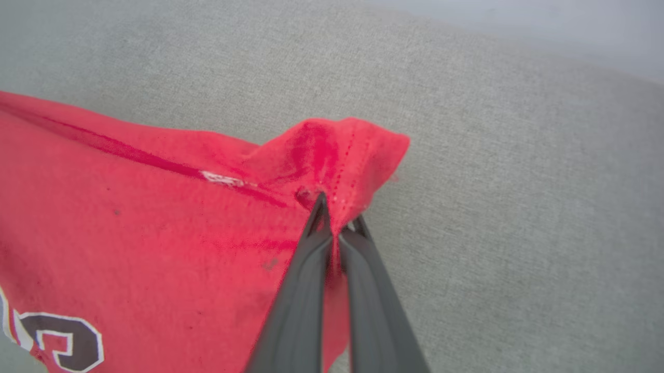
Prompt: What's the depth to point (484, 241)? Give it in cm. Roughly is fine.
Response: about 19 centimetres

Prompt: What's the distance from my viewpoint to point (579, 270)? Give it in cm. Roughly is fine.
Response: about 18 centimetres

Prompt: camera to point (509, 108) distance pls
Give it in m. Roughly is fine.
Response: about 0.22 metres

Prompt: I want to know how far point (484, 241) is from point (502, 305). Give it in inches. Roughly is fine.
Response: about 2 inches

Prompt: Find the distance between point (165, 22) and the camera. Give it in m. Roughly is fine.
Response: about 0.28 metres

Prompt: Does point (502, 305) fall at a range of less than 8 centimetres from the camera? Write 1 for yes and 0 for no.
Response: 0

